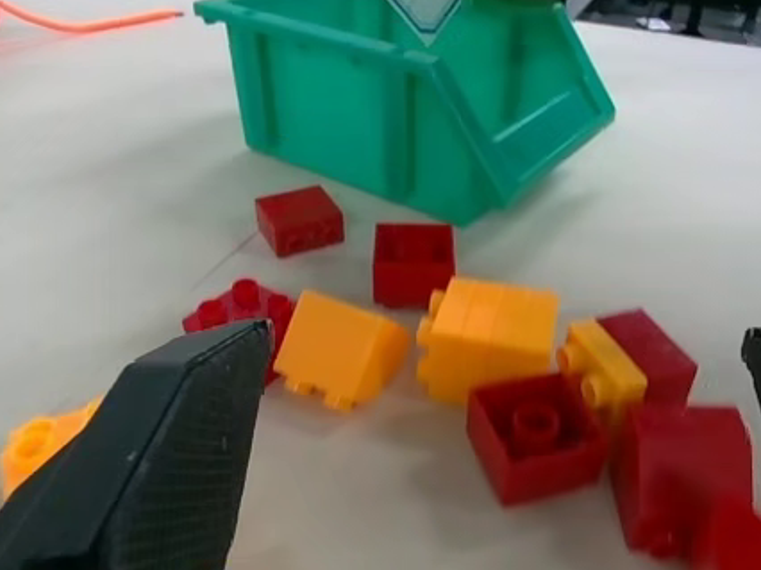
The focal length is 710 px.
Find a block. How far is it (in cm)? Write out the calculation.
Pixel: (343, 351)
Endpoints: (287, 335), (393, 376)
Apparent size = √((393 - 287)² + (376 - 335)²) = 114 px
Physical size ≈ 3.9 cm
Depth = focal length × physical size / apparent size = 710 × 3.9 / 114 = 24.3 cm
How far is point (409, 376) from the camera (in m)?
0.25
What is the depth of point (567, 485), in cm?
20.9
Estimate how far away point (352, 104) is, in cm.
34.1
